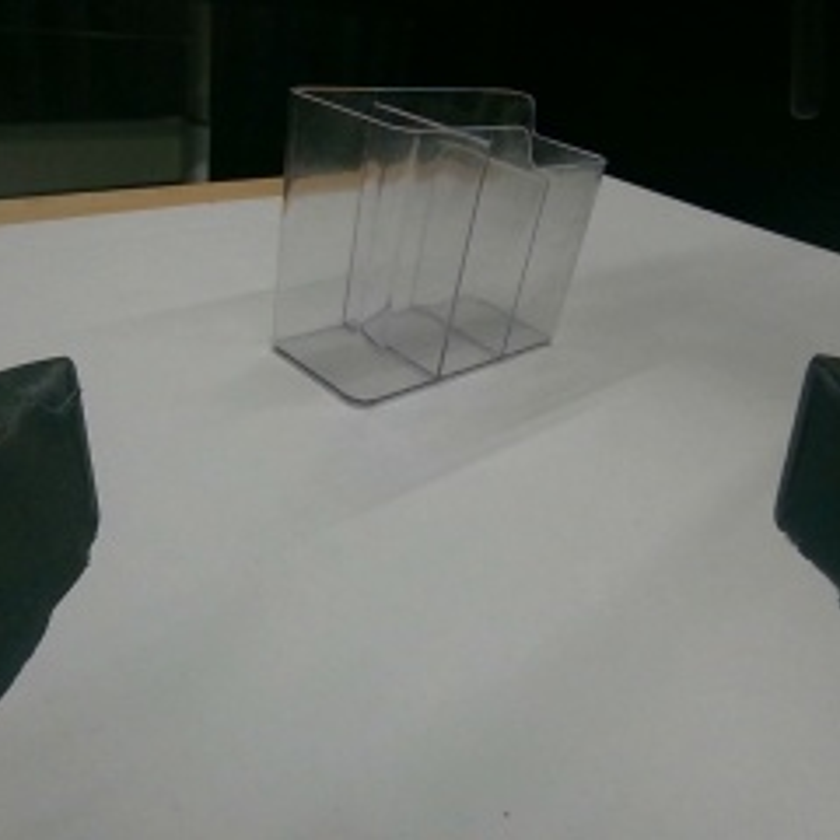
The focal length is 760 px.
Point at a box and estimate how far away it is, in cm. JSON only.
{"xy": [435, 239], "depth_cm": 26.8}
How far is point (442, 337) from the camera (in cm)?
30.0
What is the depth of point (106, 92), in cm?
161.4
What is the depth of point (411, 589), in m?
0.21
